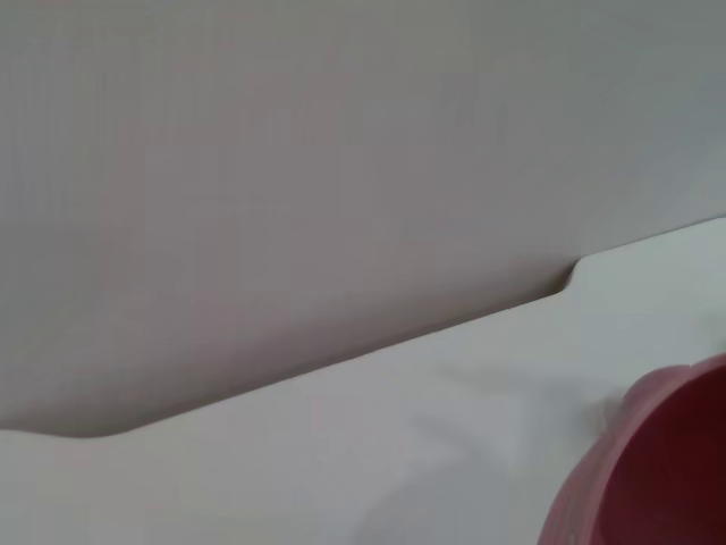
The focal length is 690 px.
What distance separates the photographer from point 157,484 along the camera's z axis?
297 millimetres

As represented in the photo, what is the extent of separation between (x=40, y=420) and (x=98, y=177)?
0.423ft

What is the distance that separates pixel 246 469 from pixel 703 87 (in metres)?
0.380

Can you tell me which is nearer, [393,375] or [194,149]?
[194,149]

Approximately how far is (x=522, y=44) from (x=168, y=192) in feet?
0.597

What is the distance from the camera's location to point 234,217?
0.992ft

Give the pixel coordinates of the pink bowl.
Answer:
(664, 466)

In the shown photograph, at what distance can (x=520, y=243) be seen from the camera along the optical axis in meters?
0.459

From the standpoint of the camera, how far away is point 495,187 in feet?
1.312

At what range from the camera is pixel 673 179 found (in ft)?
1.733

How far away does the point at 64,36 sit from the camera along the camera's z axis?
0.215 metres

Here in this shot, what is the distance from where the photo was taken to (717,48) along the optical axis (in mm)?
437

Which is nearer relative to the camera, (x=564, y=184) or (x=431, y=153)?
(x=431, y=153)

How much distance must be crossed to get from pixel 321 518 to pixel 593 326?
243mm

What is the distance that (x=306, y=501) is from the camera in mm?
307

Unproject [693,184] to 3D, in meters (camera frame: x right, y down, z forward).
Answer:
(0.269, -0.073, 0.555)

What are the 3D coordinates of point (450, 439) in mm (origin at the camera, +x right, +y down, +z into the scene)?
(49, 84, 353)

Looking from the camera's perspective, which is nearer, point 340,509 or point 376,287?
point 340,509
